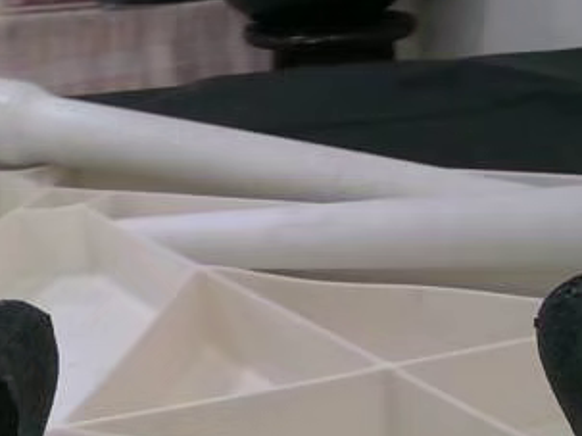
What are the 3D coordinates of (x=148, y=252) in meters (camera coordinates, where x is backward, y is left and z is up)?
(-0.328, 0.062, -0.015)

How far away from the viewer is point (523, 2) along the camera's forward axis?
0.928m

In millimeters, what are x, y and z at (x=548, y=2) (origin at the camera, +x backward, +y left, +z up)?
(-893, -292, 246)

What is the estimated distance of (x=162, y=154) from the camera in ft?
1.234

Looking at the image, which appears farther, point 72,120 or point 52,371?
point 72,120

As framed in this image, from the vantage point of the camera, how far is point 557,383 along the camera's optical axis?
9.9 centimetres

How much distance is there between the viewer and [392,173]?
0.332 meters

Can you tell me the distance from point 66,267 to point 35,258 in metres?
0.016

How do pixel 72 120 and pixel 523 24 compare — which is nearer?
pixel 72 120

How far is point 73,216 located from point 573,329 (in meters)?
0.302

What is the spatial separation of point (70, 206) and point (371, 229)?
0.159 meters

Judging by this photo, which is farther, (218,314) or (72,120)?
(72,120)

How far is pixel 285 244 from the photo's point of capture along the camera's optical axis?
1.051 feet

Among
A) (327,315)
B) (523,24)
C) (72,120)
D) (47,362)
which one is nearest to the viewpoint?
(47,362)

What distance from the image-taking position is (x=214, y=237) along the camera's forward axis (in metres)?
0.327

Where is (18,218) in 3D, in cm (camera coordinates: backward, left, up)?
(-36.7, 13.4, 0.0)

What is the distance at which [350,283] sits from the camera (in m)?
0.300

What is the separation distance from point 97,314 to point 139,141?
9.2cm

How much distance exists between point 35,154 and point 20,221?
0.049 meters

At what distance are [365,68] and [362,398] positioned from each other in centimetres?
59.2

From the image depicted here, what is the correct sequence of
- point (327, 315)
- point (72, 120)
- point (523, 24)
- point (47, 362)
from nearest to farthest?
point (47, 362) → point (327, 315) → point (72, 120) → point (523, 24)

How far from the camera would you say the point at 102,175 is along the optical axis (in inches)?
15.91

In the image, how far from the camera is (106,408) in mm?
235
